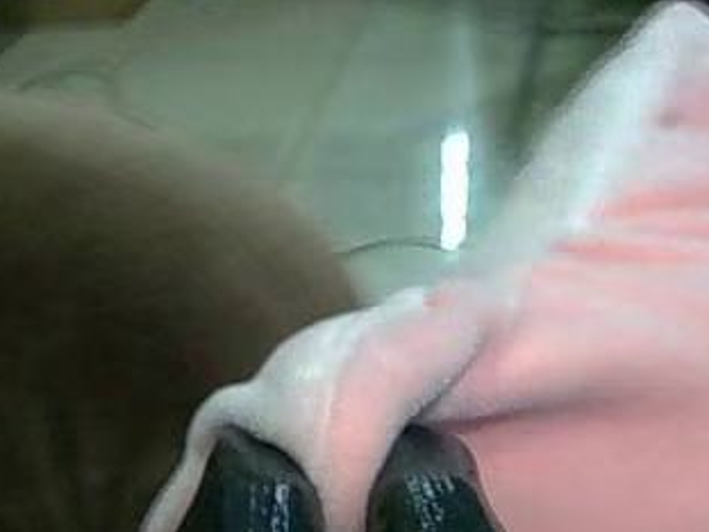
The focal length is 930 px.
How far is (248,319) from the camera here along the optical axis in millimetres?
529

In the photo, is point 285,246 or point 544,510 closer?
point 544,510

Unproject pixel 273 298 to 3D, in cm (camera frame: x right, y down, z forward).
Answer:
(-4.8, 2.0, 54.0)

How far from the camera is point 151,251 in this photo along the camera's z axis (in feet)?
1.68

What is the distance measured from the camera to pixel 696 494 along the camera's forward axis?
0.381 ft

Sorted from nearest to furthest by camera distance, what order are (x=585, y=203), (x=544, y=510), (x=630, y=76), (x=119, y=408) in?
(x=544, y=510) → (x=585, y=203) → (x=630, y=76) → (x=119, y=408)

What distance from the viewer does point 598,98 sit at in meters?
0.19

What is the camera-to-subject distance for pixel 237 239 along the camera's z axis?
0.54m

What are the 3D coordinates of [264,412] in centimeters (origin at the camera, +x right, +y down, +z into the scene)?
(-0.9, 1.4, 8.8)

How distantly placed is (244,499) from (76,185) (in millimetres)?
464

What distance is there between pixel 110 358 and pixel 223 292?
7.4 cm

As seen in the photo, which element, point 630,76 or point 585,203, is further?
point 630,76

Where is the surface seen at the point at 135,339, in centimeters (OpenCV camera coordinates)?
(-12.3, 4.1, 50.8)

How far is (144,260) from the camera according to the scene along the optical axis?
0.51 metres

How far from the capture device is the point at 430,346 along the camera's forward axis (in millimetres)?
100

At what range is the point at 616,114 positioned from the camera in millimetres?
180

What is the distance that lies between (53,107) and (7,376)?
16.3 centimetres

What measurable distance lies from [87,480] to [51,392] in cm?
6.2

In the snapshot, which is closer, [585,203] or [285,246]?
[585,203]

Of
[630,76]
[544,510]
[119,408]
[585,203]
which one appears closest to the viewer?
[544,510]

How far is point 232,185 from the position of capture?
0.56 metres

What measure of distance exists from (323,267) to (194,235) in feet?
0.30
